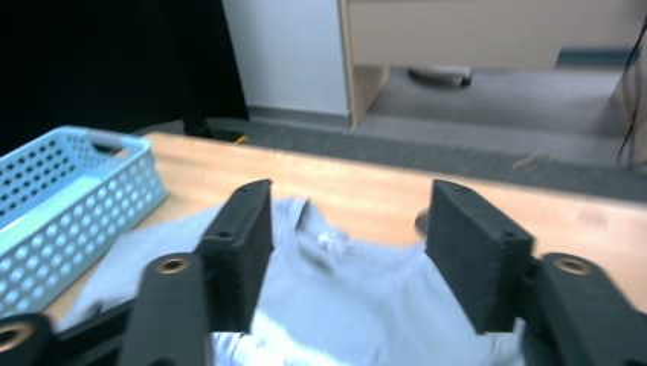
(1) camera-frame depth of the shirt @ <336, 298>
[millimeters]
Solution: 320 millimetres
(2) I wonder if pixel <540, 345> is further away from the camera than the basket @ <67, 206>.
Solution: no
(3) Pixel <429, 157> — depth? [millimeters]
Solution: 1383 millimetres
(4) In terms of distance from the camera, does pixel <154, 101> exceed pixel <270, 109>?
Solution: no
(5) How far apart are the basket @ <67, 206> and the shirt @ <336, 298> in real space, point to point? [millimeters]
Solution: 305 millimetres
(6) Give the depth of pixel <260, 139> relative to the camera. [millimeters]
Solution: 1679 millimetres
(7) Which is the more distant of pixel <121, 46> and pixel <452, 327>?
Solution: pixel <121, 46>
